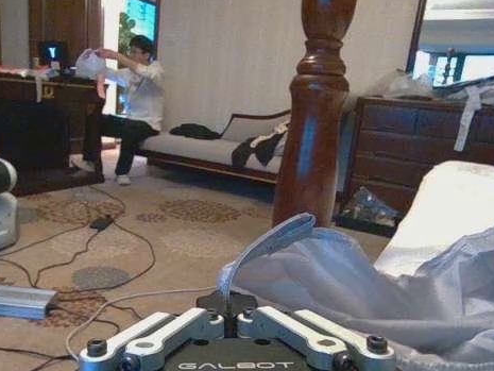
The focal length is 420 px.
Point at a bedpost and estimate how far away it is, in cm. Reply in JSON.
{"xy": [306, 182], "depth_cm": 66.2}
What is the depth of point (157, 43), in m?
4.291
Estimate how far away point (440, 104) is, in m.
2.710
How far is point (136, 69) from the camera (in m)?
3.448
